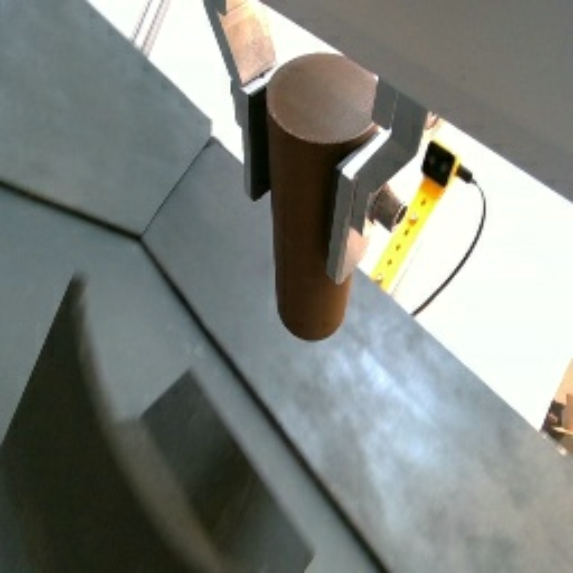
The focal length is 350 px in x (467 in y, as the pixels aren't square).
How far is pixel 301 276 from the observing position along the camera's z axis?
159 mm

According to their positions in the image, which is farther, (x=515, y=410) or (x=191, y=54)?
(x=191, y=54)

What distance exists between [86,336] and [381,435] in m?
0.282

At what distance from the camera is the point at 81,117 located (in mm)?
409

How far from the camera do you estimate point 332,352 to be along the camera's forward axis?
0.389 metres

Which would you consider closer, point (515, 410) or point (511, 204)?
point (515, 410)

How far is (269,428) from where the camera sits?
1.136 feet

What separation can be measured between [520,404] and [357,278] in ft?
0.685

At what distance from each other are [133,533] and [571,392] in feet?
14.087

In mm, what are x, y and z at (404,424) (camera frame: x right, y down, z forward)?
(124, 101, 349)

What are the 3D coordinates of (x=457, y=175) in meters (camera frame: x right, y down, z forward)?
(0.236, -0.113, 0.461)

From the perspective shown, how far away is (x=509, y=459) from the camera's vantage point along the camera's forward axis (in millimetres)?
337

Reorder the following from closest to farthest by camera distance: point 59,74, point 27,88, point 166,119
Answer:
1. point 27,88
2. point 59,74
3. point 166,119

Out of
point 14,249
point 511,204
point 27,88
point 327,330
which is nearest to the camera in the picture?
point 327,330

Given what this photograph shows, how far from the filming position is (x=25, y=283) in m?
0.261

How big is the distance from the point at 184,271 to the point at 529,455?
404 millimetres

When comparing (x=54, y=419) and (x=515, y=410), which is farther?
(x=515, y=410)

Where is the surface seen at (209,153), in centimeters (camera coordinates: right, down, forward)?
(-11.9, -17.2, 59.0)

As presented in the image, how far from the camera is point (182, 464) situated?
0.212m

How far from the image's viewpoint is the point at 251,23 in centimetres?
12.5

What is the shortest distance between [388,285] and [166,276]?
0.303 metres

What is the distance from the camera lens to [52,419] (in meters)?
0.146

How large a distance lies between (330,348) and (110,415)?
28.6cm
